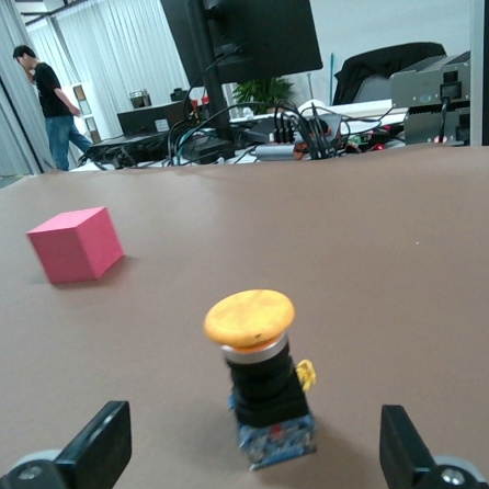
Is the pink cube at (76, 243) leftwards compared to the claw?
yes
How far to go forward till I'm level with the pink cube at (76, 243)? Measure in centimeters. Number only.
26.0
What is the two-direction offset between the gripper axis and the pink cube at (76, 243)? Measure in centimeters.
left by 19.5, up by 6.3
